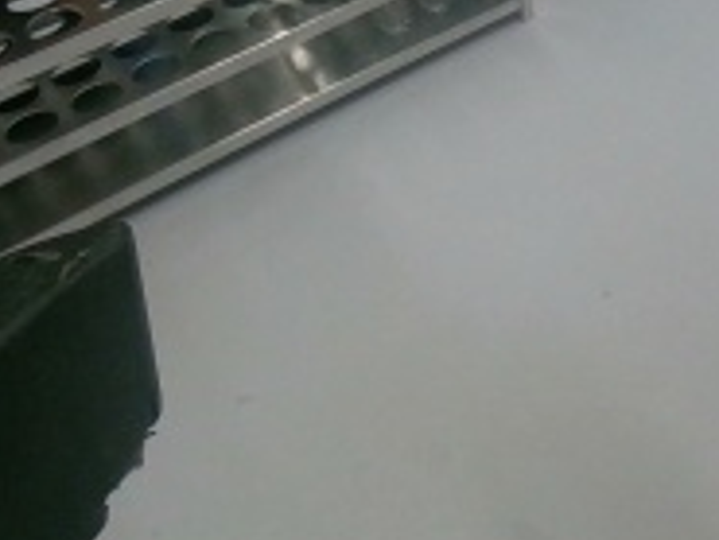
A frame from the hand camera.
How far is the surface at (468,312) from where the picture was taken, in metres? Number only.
0.260
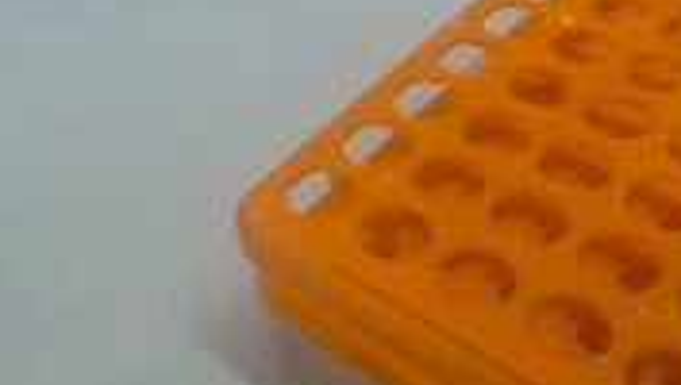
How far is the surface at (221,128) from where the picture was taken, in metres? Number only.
0.306
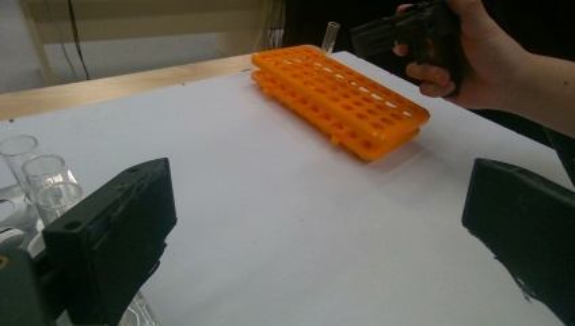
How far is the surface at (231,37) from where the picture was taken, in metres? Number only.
2.058
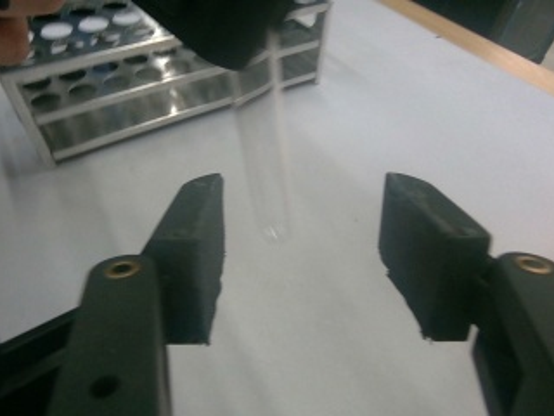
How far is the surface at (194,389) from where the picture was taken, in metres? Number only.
0.174
